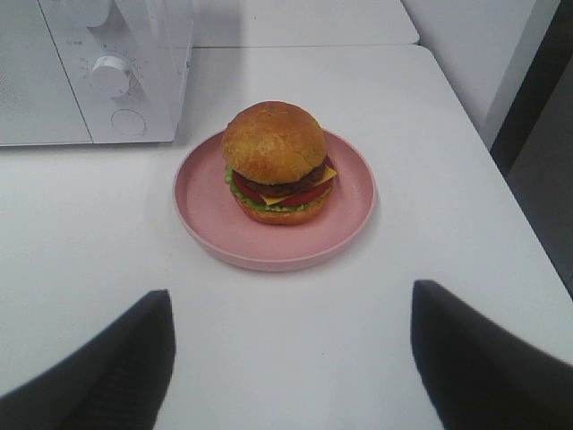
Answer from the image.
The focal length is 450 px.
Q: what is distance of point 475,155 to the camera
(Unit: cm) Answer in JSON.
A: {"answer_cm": 53.8}
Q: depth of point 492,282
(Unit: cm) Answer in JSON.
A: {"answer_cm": 41.5}
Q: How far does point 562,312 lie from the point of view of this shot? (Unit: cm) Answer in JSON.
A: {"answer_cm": 39.5}
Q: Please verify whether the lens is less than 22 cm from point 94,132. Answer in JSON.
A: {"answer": false}
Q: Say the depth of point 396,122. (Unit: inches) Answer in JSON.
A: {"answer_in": 22.9}
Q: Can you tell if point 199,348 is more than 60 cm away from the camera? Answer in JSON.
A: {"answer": false}
